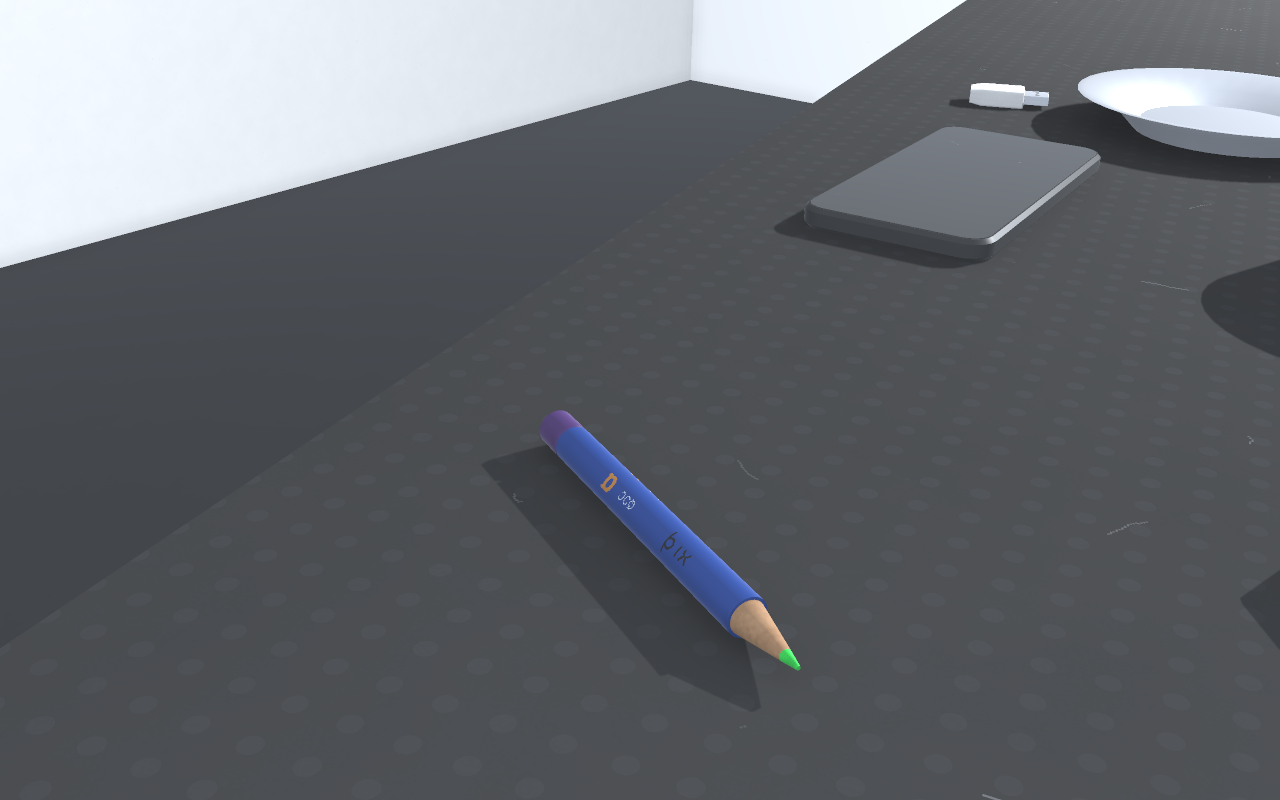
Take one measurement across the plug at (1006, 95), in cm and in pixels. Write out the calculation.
Real size ≈ 3.8 cm
Edges: (970, 93), (1048, 99)
Size in pixels = sqrt((1048 - 970)^2 + (99 - 93)^2) = 78 px
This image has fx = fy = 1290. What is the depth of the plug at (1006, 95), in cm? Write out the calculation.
Distance from the camera = focal length * real size / size in pixels = 1290 * 3.8 / 78 = 62.8 cm
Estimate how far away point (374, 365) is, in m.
2.524
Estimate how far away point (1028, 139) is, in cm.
56.4
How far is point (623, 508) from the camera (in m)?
0.281
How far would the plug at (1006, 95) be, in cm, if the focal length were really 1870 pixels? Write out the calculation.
Distance from the camera = focal length * real size / size in pixels = 1870 * 3.8 / 78 = 91.1 cm
